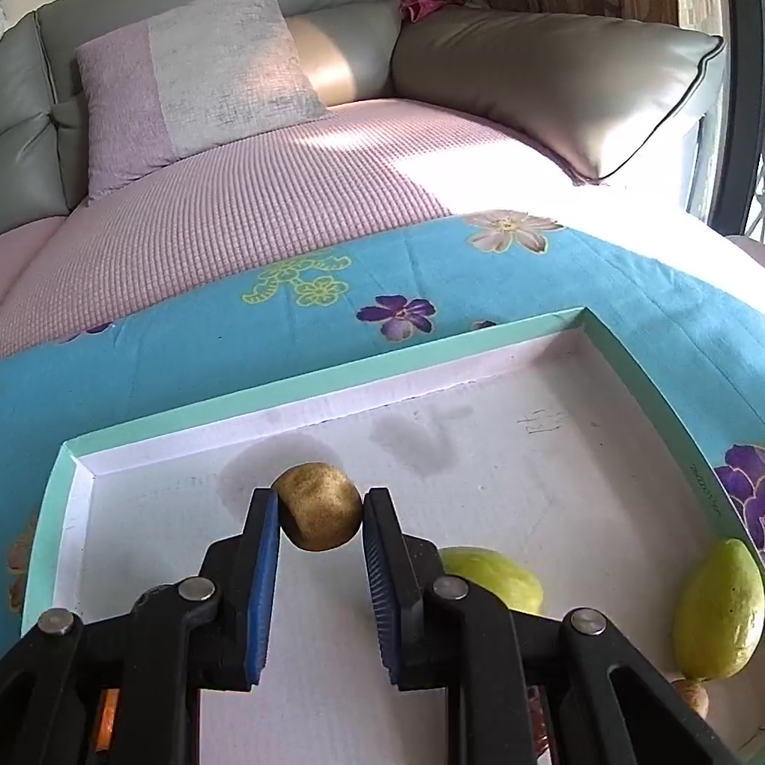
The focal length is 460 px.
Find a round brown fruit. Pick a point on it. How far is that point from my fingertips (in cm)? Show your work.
Where the fingertips would meet: at (319, 510), depth ≈ 12.9 cm
Round brown fruit: at (324, 506), depth ≈ 11.5 cm
Ahead = object depth - fingertip depth = 11.5 - 12.9 = -1.4 cm
Right of the fingertips ≈ 0.1 cm
Down from the fingertips ≈ -0.5 cm
Total distance = √(ahead² + right² + down²) = √((-1.4)² + 0.1² + (-0.5)²) = 1.5 cm
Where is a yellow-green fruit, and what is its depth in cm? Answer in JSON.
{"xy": [490, 570], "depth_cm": 12.8}
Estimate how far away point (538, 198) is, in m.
0.369
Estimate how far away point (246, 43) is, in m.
0.585
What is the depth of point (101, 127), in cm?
60.9
